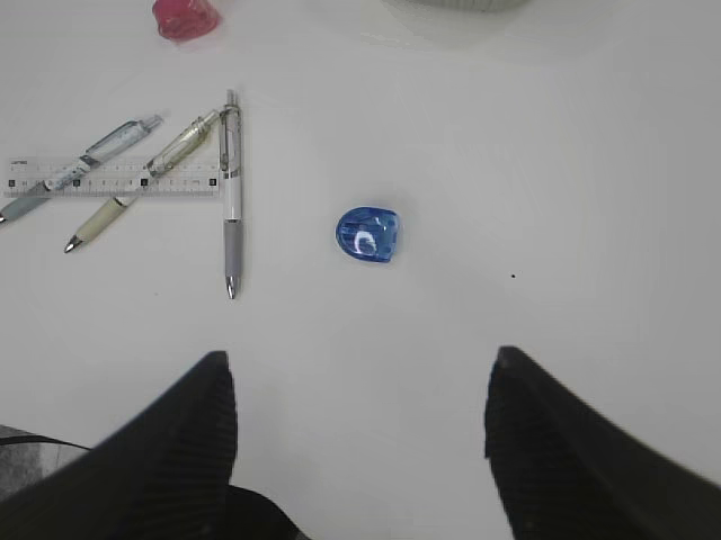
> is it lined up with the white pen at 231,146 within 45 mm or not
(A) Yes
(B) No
(B)
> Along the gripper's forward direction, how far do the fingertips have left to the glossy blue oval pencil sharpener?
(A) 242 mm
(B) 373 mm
(A)
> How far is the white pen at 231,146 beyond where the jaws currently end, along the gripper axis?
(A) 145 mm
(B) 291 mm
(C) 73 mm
(B)
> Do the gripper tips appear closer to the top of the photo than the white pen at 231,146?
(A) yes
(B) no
(B)
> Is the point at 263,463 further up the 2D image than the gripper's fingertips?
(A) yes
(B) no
(B)
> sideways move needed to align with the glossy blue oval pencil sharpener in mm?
Right by 10 mm
